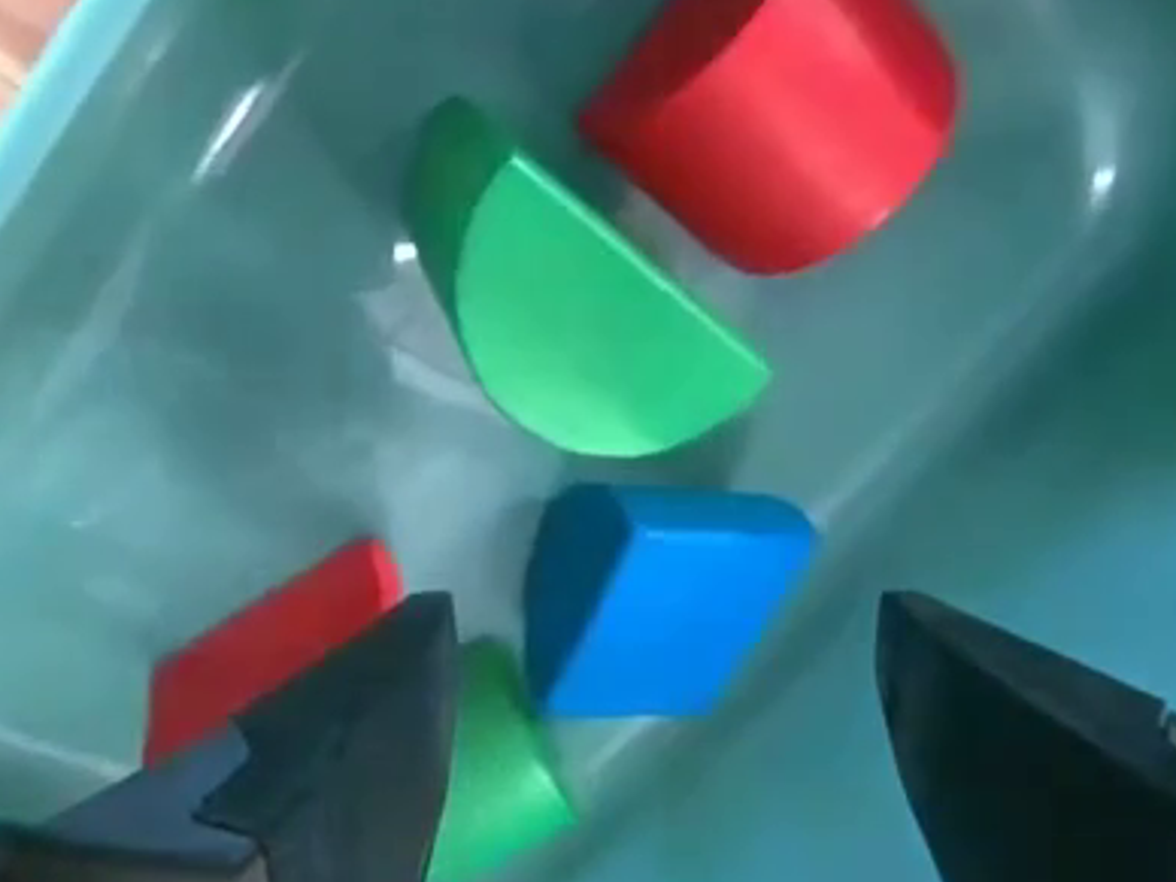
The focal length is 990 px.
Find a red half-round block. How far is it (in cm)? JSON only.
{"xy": [771, 110], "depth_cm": 10.5}
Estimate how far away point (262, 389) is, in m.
0.127
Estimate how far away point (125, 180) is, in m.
0.109
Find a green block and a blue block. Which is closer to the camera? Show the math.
Green block: at (616, 371), depth ≈ 10.7 cm
Blue block: at (665, 565), depth ≈ 13.5 cm
Comparison: 10.7 < 13.5
Closer to the camera: green block
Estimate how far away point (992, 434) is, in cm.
16.0
